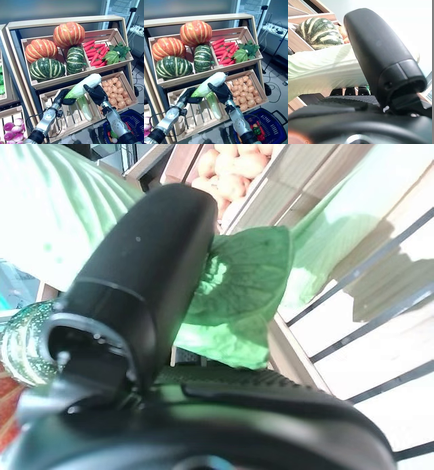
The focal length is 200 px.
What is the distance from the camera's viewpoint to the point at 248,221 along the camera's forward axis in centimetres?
37.0

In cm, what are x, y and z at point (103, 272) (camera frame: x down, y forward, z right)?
(-1.0, 5.8, -2.7)

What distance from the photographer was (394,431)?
0.864 feet

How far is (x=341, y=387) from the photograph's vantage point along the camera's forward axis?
12.56 inches

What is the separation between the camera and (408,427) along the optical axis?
25.2cm

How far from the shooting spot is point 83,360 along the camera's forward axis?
0.174ft

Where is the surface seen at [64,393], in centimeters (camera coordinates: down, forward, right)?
(2.1, 5.0, -3.3)

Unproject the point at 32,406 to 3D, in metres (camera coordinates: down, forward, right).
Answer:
(0.025, 0.052, -0.042)

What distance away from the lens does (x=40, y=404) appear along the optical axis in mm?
52

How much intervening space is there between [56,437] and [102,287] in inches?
1.40

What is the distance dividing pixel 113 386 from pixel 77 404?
1.0 centimetres

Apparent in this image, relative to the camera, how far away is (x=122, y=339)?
52 millimetres

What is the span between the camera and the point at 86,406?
0.050 m

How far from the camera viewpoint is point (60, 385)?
0.051 meters
